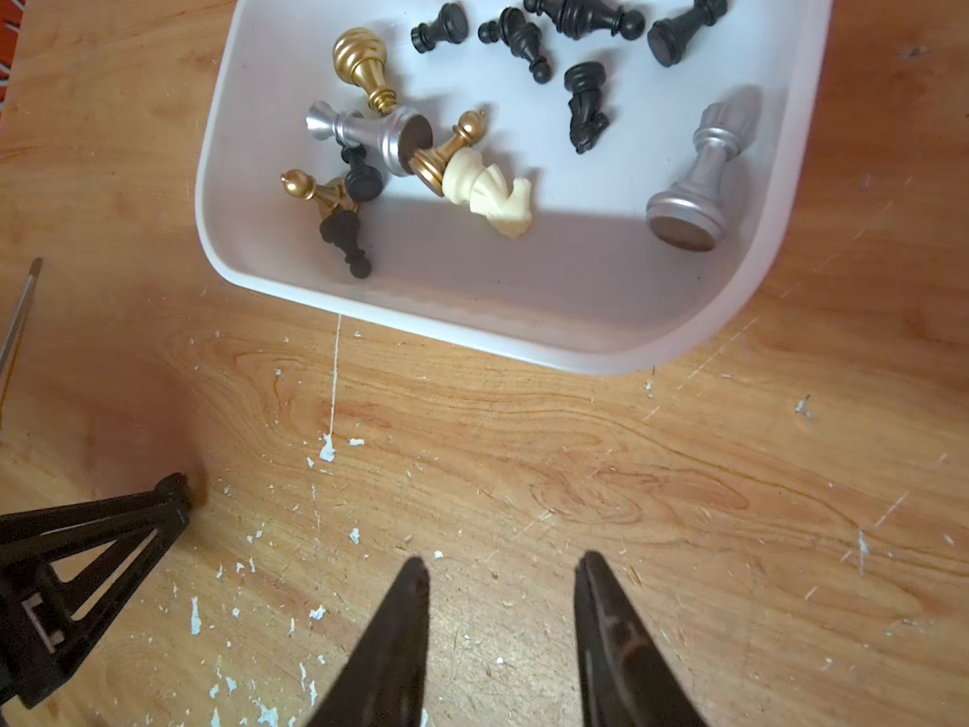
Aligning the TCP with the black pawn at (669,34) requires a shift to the right.
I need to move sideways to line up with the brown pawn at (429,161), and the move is 3.7 cm to the left.
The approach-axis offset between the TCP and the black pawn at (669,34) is 14.6 cm.
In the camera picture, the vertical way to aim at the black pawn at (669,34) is up.
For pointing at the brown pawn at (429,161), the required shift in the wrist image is up.
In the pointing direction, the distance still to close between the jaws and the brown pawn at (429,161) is 16.0 cm.
